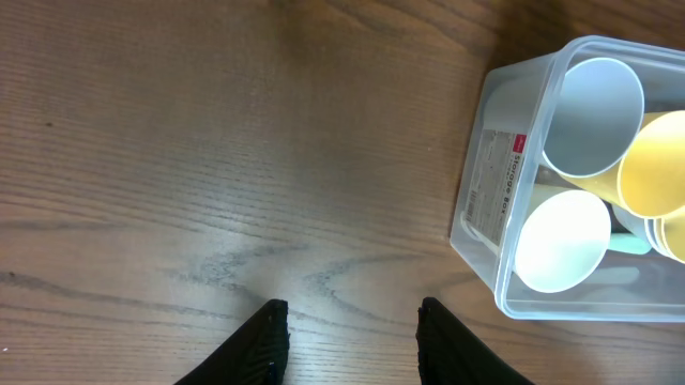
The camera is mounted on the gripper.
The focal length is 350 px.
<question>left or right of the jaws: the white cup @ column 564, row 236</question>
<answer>The white cup @ column 564, row 236? right.</answer>
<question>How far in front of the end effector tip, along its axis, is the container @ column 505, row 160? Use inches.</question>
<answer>It's 6.1 in.</answer>
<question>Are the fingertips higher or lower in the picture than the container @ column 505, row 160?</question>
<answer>The fingertips are lower in the picture.</answer>
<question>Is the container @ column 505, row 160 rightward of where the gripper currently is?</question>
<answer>Yes.</answer>
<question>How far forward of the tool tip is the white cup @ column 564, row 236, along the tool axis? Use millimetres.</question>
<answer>134 mm ahead.</answer>
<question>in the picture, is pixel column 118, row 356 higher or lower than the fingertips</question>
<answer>In the picture, pixel column 118, row 356 appears lower than the fingertips.</answer>
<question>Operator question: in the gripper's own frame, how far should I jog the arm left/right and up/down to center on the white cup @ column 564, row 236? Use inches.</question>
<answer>Go 6.1 in to the right and 2.5 in down.</answer>
